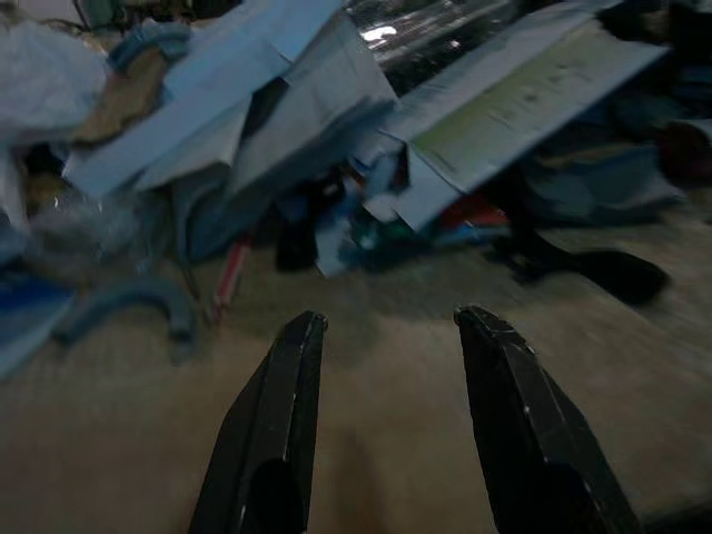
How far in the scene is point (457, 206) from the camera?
229 millimetres

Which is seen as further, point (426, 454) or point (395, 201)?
point (395, 201)

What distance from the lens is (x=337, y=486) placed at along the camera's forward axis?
148mm

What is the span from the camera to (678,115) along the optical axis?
279 mm

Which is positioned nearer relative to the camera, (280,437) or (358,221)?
(280,437)

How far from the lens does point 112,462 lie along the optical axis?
0.538 ft

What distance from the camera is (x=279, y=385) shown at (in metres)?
0.08

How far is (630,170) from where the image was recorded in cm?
23.9

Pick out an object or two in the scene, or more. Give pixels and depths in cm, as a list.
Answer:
- papers [500, 106]: 21.1 cm

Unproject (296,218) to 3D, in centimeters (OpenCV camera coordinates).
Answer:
(-3.4, -2.4, 23.8)

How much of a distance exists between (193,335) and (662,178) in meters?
0.24

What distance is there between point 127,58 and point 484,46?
208mm

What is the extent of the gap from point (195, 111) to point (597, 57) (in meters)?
0.19

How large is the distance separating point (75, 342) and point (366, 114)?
0.538 feet

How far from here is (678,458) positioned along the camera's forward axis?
0.14 meters

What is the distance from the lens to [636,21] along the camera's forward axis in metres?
0.24

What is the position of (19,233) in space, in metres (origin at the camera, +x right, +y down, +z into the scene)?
(-0.170, -0.016, 0.227)

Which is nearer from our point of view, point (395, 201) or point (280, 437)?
point (280, 437)
